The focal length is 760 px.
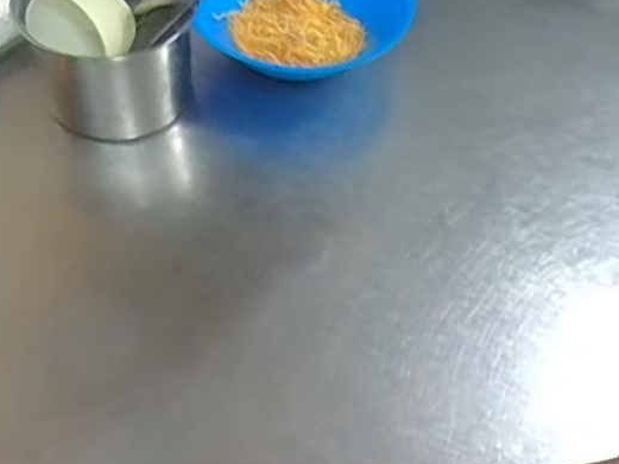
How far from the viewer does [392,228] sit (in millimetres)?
666

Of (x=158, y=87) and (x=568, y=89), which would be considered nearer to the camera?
(x=158, y=87)

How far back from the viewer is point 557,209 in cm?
69.3

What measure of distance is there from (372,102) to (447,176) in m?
0.12

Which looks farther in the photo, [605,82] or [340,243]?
[605,82]

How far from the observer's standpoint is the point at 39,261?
26.85 inches

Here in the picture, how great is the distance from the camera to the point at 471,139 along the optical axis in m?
0.75

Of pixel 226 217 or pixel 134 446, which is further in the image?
pixel 226 217

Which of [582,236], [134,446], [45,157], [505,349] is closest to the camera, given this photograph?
[134,446]

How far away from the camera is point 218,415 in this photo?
545 millimetres

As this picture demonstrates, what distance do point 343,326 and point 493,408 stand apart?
5.00 inches

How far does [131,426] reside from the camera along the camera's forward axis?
54.1 centimetres

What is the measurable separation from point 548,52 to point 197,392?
0.58 metres

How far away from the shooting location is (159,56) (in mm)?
679

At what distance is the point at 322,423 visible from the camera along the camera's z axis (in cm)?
55.3

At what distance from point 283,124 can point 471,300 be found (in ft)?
0.82

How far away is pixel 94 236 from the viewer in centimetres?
69.9

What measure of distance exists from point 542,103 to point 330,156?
0.23m

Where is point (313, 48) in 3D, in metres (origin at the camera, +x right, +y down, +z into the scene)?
(0.003, -0.189, 0.780)

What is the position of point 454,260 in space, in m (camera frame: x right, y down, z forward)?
(0.123, 0.024, 0.652)

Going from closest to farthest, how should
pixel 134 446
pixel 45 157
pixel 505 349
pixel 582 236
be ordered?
pixel 134 446 < pixel 505 349 < pixel 582 236 < pixel 45 157

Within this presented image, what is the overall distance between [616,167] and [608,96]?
0.11 m

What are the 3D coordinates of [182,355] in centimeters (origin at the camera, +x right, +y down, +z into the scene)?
(-9.5, 9.2, 56.6)
